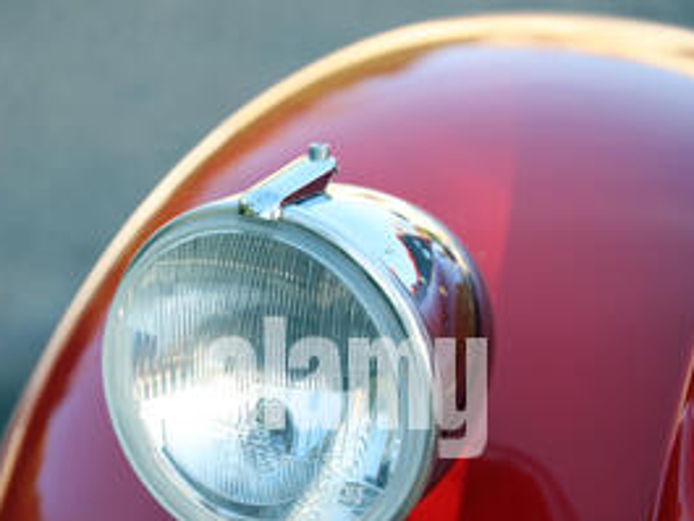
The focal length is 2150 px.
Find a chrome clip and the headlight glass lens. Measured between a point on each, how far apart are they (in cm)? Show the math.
Chrome clip: pixel (289, 184), depth ≈ 100.4 cm
Headlight glass lens: pixel (268, 391), depth ≈ 103.8 cm
Difference across the image ≈ 9.7 cm
Depth difference = 103.8 − 100.4 = 3.4 cm
Distance = √(difference across the image² + depth difference²) = √(9.7² + 3.4²) = 10.3 cm
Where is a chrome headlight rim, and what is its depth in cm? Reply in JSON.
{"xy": [365, 291], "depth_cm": 99.2}
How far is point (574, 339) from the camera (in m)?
1.17
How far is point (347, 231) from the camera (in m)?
1.00
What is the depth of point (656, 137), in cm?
127.2
